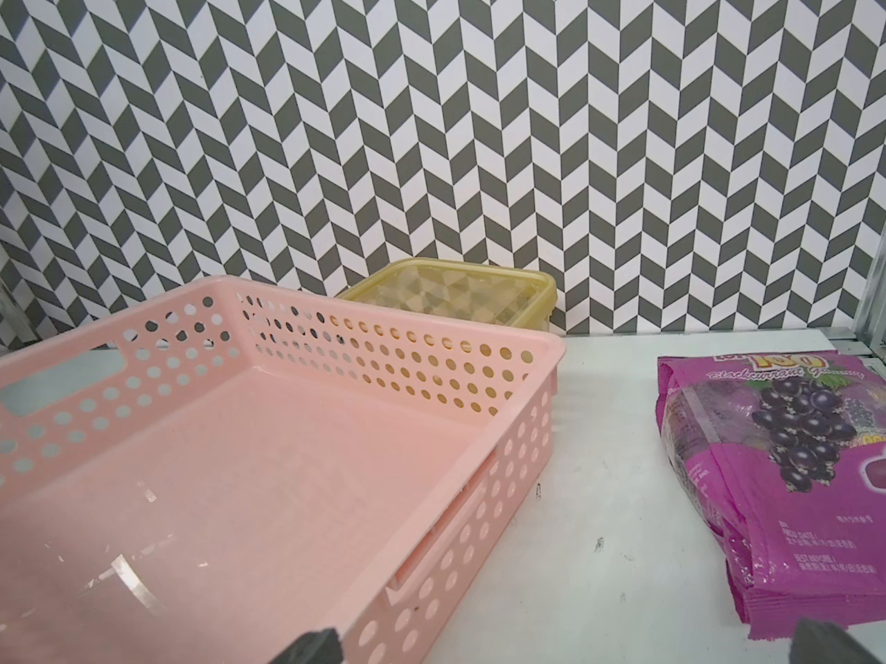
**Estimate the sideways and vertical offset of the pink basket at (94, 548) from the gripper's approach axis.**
Aligning the claw with the pink basket at (94, 548) in the gripper frame takes 24.6 centimetres left and 11.9 centimetres down.

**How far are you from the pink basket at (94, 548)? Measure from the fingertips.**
The fingertips are 30.5 centimetres from the pink basket at (94, 548).

